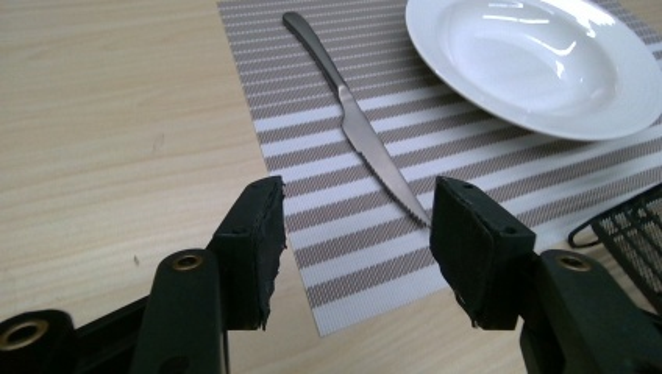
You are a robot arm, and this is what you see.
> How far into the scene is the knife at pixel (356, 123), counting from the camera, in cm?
24.8 cm
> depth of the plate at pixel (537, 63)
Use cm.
30.7 cm
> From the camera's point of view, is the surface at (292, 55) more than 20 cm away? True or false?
true
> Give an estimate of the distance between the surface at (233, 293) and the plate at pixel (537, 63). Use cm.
34.2 cm
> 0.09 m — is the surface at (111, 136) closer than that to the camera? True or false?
false
